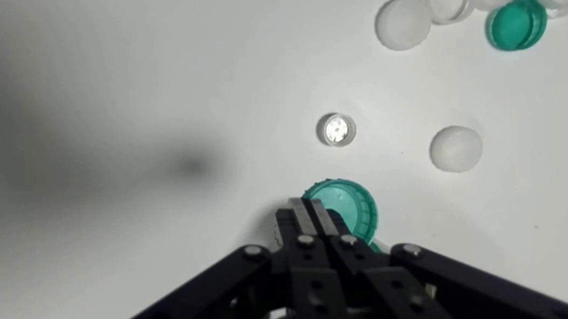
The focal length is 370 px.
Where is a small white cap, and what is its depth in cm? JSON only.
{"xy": [404, 20], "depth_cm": 29.6}
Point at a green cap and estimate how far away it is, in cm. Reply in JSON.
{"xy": [516, 22], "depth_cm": 30.2}
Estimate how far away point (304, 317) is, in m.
0.083
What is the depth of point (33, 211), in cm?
30.0
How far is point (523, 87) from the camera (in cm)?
31.6
